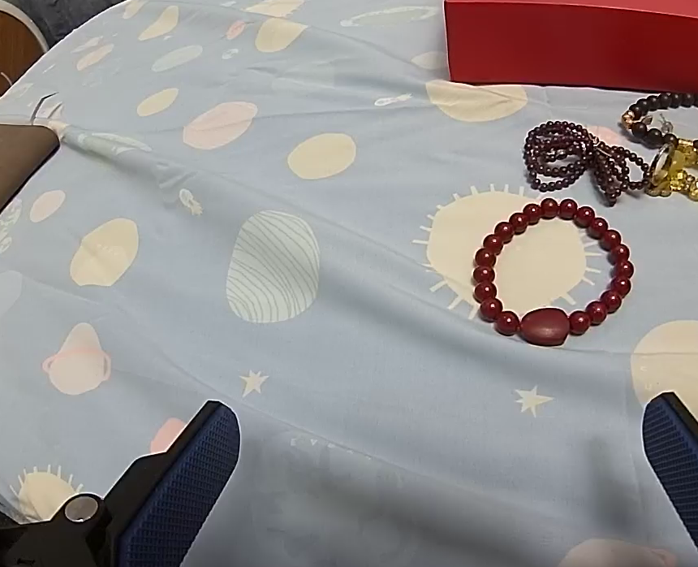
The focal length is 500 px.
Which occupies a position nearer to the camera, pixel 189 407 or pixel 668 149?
pixel 189 407

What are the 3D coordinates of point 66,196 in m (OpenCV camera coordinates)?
(-0.184, -0.051, 0.280)

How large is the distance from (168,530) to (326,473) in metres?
0.069

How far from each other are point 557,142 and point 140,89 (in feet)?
1.019

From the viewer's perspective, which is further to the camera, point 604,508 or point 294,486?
point 294,486

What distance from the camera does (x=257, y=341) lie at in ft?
0.601

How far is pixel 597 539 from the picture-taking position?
0.109 m

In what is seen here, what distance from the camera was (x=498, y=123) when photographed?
0.753 feet

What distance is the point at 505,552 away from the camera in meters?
0.117

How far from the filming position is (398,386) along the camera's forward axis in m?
0.160

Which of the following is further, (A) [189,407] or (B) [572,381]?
(A) [189,407]

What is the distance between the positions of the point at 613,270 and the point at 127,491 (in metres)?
0.169

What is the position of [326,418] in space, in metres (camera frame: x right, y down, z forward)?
(-0.008, 0.044, 0.159)

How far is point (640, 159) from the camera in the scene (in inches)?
7.01

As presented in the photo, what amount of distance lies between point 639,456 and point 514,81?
203 millimetres

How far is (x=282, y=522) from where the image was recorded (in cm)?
13.9

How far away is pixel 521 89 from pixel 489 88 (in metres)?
0.018

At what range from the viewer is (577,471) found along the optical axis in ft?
0.421

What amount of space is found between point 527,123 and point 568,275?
9.4 centimetres

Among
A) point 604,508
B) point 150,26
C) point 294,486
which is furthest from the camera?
point 150,26

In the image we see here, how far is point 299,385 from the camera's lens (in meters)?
0.168

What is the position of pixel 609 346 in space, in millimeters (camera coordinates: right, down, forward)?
(86, 22, 149)

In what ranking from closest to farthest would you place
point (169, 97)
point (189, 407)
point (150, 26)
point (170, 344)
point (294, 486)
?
1. point (294, 486)
2. point (189, 407)
3. point (170, 344)
4. point (169, 97)
5. point (150, 26)
